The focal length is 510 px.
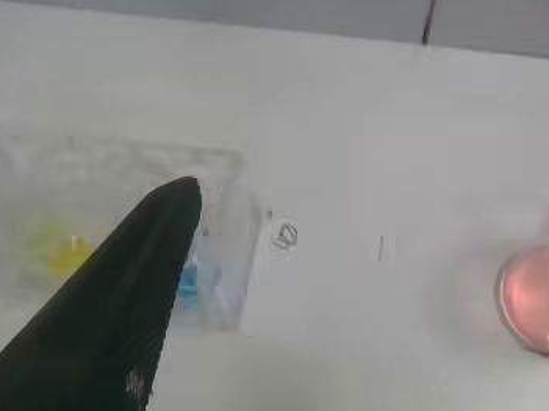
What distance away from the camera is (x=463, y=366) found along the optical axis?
0.288 meters

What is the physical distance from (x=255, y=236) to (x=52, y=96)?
211 mm

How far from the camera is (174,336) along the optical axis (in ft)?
1.047

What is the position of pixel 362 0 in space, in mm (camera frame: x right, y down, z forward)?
(70, -161, 399)

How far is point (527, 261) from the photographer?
313 mm

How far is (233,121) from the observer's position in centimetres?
39.9

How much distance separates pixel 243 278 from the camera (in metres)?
0.327

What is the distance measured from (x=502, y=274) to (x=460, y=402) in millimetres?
88

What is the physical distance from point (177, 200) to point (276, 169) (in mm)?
265

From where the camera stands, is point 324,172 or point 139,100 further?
point 139,100

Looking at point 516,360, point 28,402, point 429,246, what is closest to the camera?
point 28,402

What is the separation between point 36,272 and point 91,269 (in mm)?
284

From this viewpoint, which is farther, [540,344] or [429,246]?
[429,246]

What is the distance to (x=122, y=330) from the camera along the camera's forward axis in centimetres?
8.6

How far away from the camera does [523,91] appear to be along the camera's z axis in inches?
15.23

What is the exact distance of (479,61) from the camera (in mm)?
406

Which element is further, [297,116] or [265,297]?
[297,116]

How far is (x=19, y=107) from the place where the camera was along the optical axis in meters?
0.427

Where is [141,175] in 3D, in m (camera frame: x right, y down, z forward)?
(-0.090, -0.020, 0.367)

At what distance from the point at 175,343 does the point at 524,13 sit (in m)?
0.345

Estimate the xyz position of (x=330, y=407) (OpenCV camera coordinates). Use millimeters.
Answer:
(33, 116, 287)

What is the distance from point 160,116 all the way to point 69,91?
0.080 metres

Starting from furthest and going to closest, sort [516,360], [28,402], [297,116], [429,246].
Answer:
[297,116], [429,246], [516,360], [28,402]
